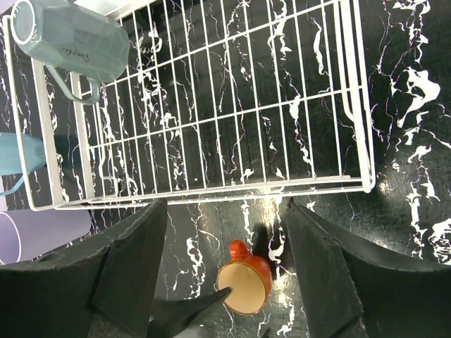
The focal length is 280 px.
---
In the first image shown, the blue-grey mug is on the left.
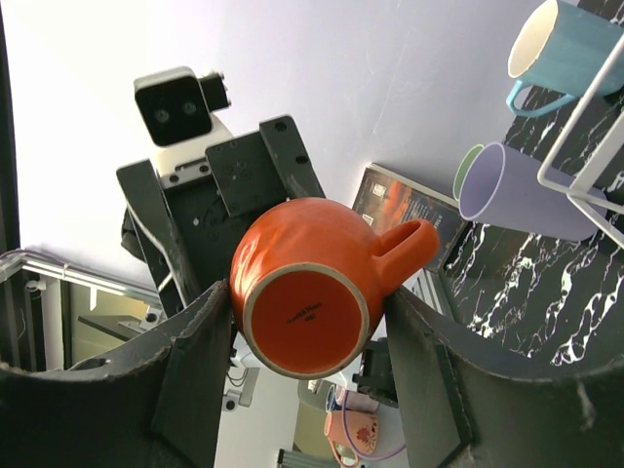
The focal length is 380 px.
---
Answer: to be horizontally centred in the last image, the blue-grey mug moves left.
